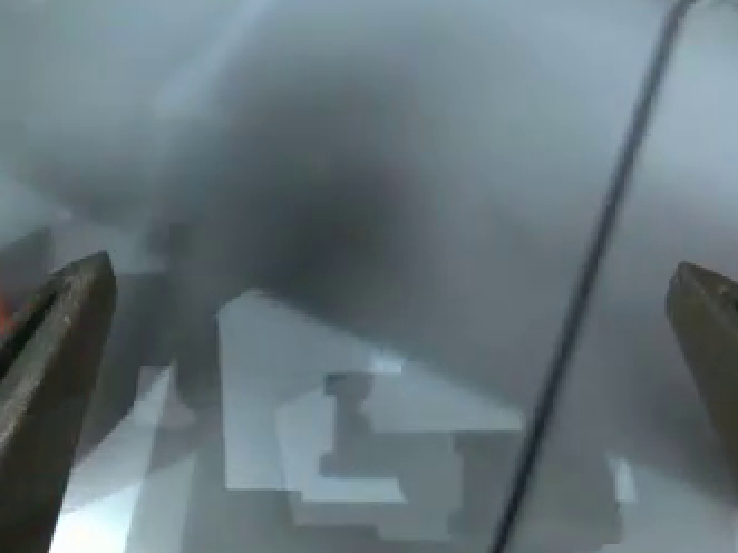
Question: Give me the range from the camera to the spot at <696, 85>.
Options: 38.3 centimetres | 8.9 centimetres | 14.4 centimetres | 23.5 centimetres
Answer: 23.5 centimetres

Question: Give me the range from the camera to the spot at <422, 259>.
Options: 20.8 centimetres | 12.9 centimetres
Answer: 20.8 centimetres

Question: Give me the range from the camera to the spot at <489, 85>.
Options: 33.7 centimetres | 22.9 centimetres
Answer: 22.9 centimetres

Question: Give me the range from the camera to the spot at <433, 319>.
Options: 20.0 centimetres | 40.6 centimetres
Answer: 20.0 centimetres

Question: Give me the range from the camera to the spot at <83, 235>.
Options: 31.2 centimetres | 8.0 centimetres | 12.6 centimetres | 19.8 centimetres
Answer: 19.8 centimetres

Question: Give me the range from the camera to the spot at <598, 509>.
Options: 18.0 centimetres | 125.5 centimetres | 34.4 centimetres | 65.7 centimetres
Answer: 18.0 centimetres

